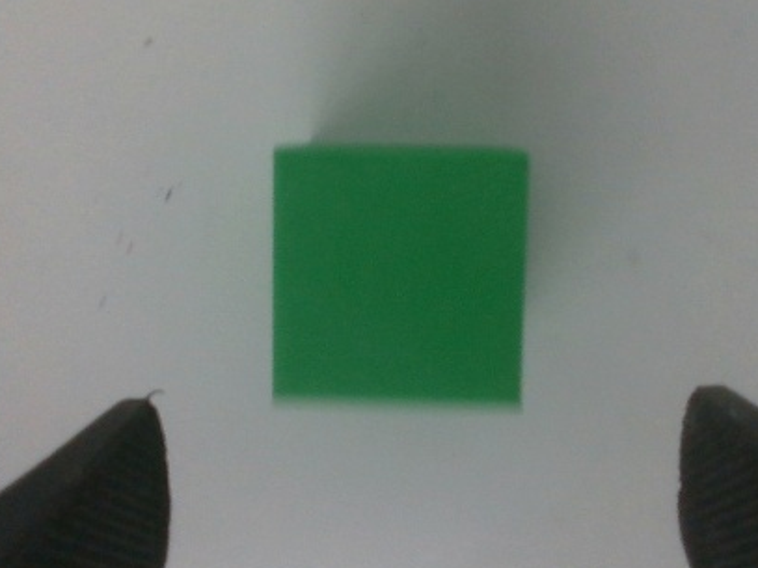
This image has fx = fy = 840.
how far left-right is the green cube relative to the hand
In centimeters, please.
0.3 left
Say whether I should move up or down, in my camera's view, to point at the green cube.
up
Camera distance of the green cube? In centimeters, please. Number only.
15.8
